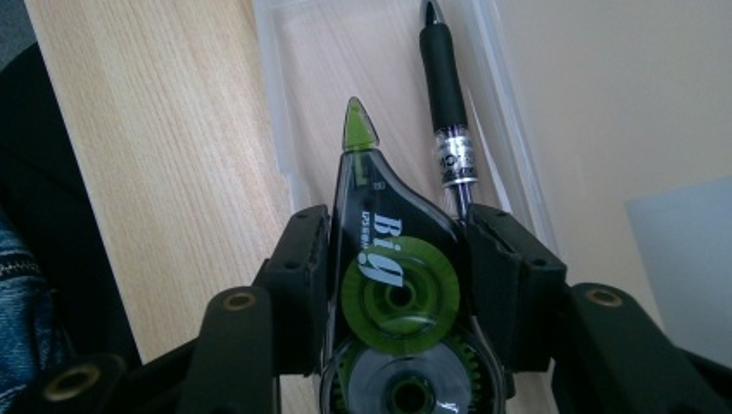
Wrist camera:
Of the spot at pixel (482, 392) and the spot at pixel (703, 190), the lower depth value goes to the spot at pixel (482, 392).
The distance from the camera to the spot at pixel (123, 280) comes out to 5.3 in.
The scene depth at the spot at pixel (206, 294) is 5.2 in.
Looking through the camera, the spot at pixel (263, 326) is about 2.4 in away.
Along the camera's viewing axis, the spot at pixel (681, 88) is 5.2 in out.
